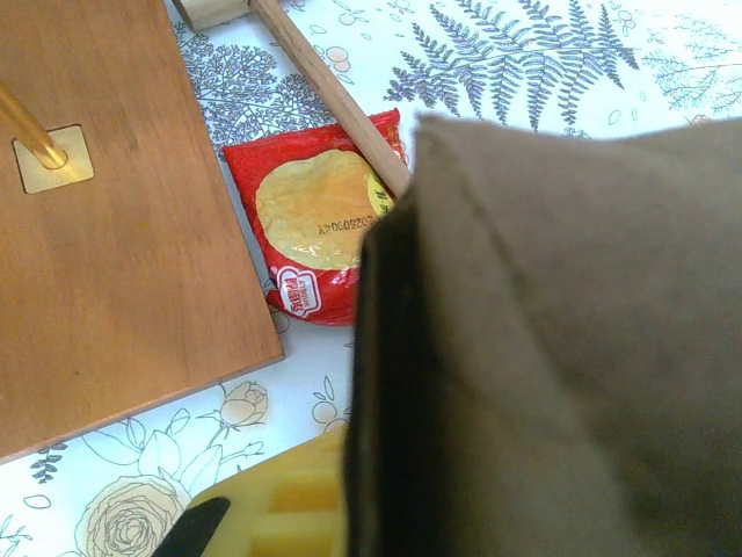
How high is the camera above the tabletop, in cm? 19.3 centimeters.
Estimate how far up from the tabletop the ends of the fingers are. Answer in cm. 9.5 centimeters.
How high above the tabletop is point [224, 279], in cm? 1.8 centimeters.
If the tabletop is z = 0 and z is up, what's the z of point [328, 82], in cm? 2.2 centimeters.
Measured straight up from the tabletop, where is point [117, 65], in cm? 1.9 centimeters.
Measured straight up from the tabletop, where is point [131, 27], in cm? 1.9 centimeters.
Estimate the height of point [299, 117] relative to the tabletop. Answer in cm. 0.0 centimeters.
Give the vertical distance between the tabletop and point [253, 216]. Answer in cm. 1.8 centimeters.
